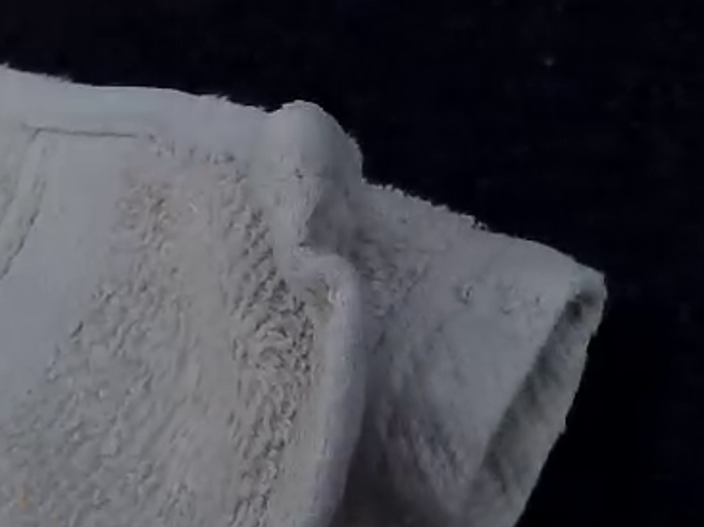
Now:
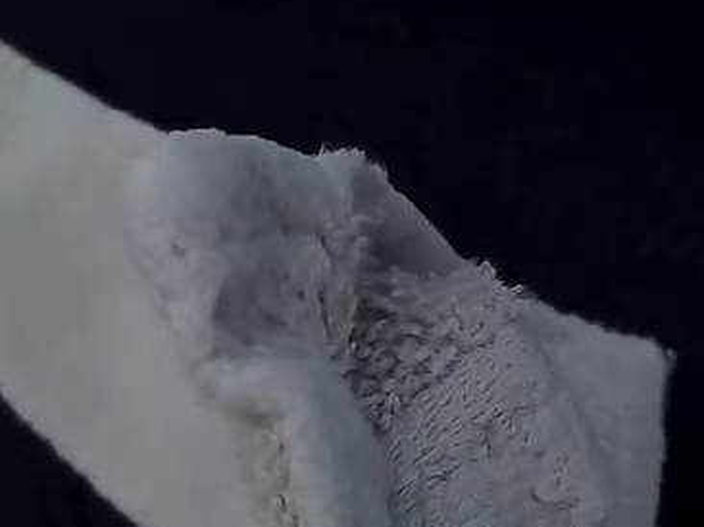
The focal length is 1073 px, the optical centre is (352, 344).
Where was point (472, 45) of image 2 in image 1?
out of view
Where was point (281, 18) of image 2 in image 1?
out of view
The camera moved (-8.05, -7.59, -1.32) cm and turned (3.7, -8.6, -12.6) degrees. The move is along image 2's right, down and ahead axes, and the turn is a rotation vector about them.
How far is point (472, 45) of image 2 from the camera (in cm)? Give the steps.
Match in image 1: out of view, so can't triangulate
Depth by eye ≈ 29.0 cm
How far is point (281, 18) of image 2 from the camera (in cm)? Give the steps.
Match in image 1: out of view, so can't triangulate
Depth by eye ≈ 32.6 cm
